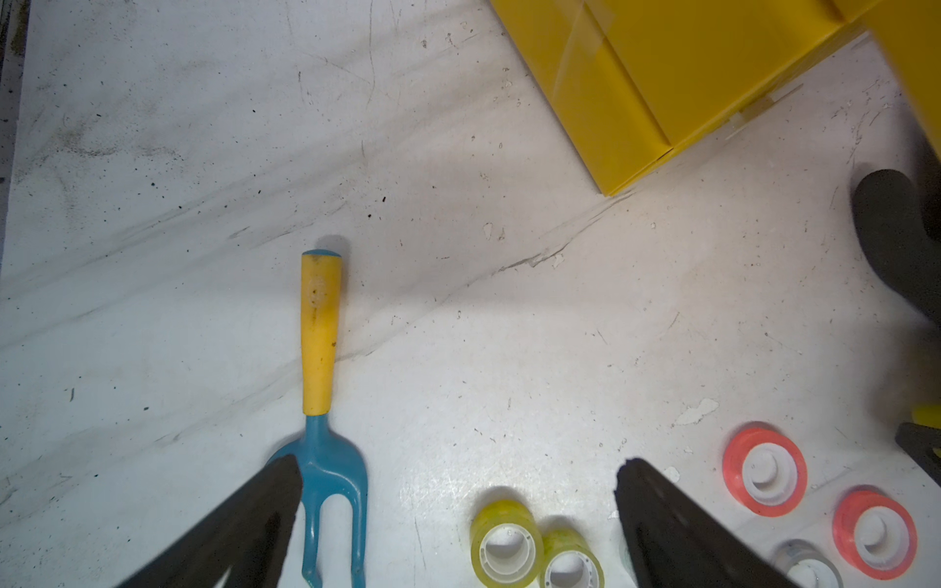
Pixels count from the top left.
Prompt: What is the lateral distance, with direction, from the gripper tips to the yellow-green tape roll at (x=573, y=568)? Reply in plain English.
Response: Seen from the wrist camera, the yellow-green tape roll at (x=573, y=568) is offset from the fingertips by 7.7 cm to the right.

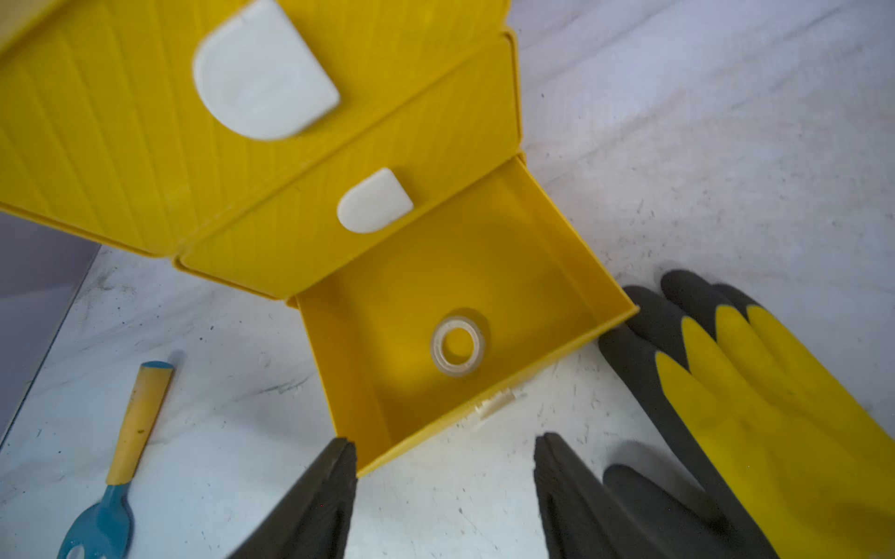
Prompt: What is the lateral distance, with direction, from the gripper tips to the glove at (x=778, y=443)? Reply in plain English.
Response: Seen from the wrist camera, the glove at (x=778, y=443) is offset from the fingertips by 16.7 cm to the right.

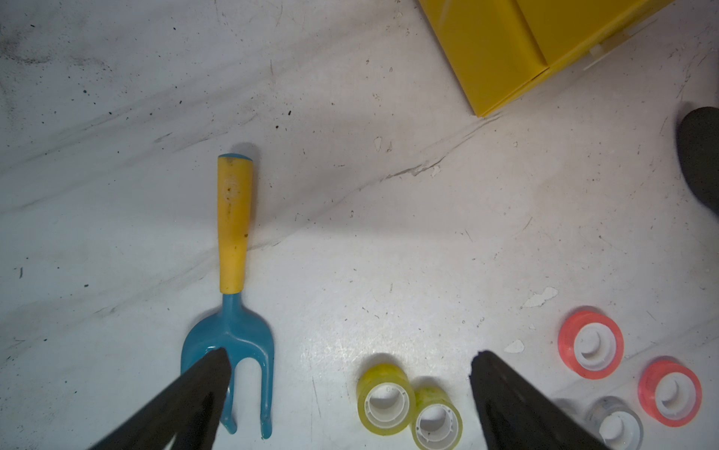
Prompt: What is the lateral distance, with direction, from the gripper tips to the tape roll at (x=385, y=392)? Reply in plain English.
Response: Seen from the wrist camera, the tape roll at (x=385, y=392) is offset from the fingertips by 2.8 cm to the right.

